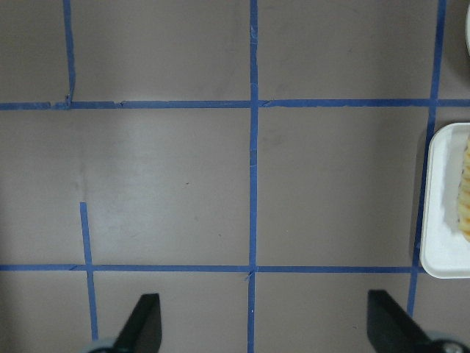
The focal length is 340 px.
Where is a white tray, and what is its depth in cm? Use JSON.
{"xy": [444, 257], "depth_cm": 49.2}
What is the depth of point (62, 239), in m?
0.502
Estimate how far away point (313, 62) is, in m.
0.446
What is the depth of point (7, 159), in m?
0.479
